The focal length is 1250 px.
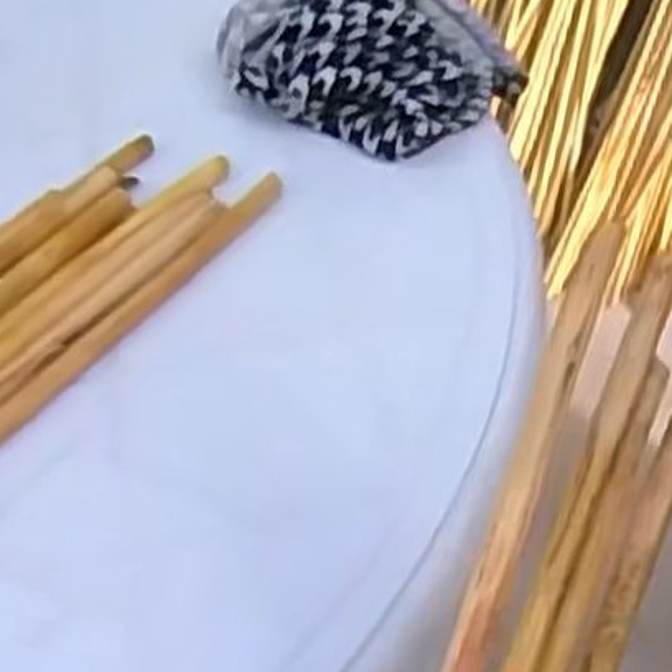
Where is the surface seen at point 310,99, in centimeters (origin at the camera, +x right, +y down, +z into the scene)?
(-1.2, -11.3, 62.4)

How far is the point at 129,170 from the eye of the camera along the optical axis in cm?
62.2

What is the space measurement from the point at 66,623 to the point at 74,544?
3.4cm

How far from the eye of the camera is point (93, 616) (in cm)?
42.0

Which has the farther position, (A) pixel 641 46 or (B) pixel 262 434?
(A) pixel 641 46

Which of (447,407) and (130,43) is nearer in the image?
(447,407)

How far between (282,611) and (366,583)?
0.099 feet

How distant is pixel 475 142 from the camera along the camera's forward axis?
2.046 ft

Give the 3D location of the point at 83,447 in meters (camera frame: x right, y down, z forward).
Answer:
(-0.097, 0.043, 0.484)

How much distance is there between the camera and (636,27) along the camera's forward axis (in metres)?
1.49

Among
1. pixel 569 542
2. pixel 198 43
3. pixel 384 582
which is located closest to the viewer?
pixel 569 542

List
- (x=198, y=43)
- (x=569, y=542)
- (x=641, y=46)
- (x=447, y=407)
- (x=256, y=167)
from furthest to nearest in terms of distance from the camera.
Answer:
(x=641, y=46), (x=198, y=43), (x=256, y=167), (x=447, y=407), (x=569, y=542)

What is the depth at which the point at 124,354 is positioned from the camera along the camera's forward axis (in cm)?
52.5

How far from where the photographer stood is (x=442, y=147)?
623 millimetres

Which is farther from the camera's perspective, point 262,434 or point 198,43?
point 198,43

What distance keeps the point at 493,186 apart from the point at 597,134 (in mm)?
952

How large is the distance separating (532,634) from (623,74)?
4.194ft

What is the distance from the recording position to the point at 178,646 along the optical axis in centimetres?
40.9

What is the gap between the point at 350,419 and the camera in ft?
1.59

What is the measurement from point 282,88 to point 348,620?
0.31 m

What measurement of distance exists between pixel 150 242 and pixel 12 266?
61mm

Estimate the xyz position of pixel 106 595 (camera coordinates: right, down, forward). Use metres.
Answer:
(-0.079, 0.089, 0.426)

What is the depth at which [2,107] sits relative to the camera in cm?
67.0
